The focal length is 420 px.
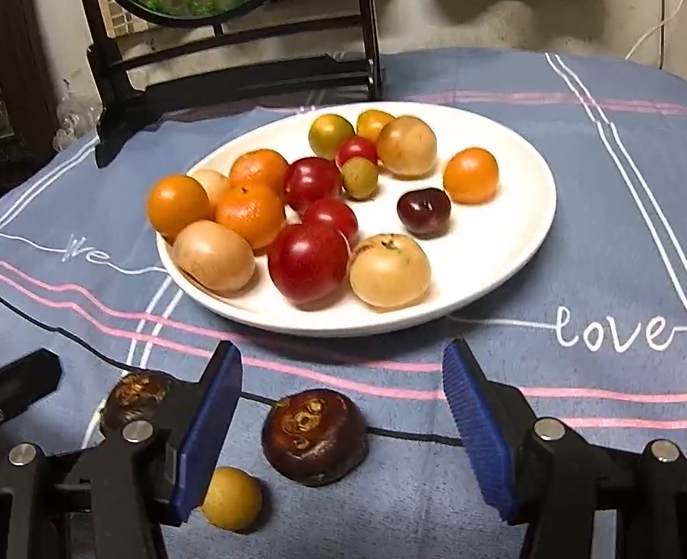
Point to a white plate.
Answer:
(512, 233)

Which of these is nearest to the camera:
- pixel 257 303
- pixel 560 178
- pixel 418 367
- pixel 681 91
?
pixel 418 367

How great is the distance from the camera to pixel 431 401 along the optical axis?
17.1 centimetres

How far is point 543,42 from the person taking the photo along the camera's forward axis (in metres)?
0.832

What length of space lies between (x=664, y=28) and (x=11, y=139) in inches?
84.90

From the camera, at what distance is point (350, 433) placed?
0.489 ft

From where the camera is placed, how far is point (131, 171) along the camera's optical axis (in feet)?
1.257

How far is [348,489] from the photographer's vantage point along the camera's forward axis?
5.93 inches

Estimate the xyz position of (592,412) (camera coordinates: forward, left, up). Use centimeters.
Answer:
(14.9, -10.5, -5.9)

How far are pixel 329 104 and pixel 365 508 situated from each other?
424 mm

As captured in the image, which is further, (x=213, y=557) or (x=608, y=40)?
(x=608, y=40)

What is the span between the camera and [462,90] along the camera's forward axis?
1.324ft

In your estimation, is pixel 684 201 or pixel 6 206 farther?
pixel 6 206

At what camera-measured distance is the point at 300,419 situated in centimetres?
15.4

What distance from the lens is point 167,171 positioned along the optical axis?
365 millimetres

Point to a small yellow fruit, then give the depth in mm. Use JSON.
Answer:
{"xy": [233, 498], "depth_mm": 136}

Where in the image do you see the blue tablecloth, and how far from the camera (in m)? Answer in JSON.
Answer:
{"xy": [684, 404], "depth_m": 0.135}

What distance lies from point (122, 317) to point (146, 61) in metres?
0.357

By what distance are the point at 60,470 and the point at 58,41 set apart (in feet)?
5.578

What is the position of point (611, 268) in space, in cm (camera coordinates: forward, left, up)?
(20.2, -15.2, 0.3)
